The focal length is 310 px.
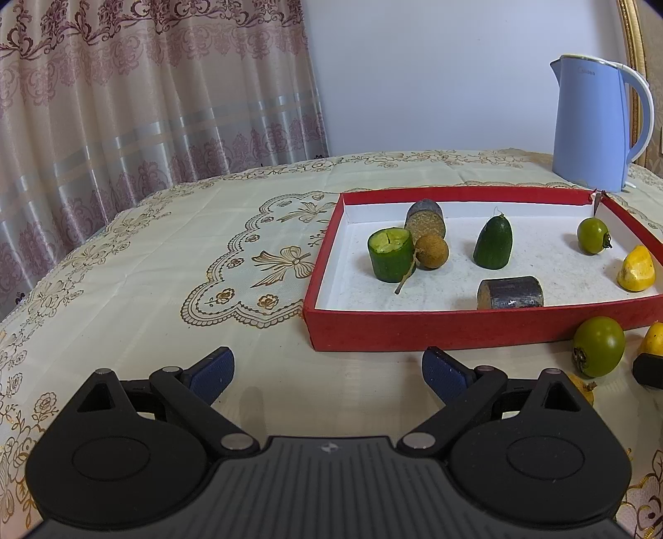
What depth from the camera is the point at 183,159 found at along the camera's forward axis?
0.855 meters

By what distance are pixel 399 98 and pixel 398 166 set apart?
2.507ft

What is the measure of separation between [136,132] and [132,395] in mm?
900

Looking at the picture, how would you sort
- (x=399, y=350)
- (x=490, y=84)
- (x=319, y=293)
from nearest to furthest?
1. (x=399, y=350)
2. (x=319, y=293)
3. (x=490, y=84)

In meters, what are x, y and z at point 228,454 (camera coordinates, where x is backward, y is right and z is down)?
(-0.055, -0.021, 0.038)

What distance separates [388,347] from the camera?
171 mm

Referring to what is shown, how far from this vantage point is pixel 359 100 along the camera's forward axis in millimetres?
1128

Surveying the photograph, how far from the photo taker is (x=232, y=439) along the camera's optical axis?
60 mm

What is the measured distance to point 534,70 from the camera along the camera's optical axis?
2.403 ft

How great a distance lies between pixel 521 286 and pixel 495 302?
0.020 meters

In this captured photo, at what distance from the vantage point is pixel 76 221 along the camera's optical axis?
58.7 centimetres

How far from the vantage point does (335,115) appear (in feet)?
3.987

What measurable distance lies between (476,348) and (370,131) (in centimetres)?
121.3

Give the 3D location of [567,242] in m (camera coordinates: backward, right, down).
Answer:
(-0.236, 0.232, -0.032)

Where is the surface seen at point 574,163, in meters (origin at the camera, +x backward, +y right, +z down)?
(-0.369, 0.407, -0.187)

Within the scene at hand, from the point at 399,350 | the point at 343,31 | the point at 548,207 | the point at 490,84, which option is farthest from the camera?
the point at 343,31

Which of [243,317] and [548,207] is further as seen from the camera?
[548,207]

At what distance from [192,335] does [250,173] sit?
1.533 ft

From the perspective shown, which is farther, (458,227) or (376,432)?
(458,227)

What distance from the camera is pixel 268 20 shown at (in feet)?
2.906

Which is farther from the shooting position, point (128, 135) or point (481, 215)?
point (128, 135)

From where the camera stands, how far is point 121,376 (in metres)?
0.180

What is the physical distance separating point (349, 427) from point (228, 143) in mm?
992
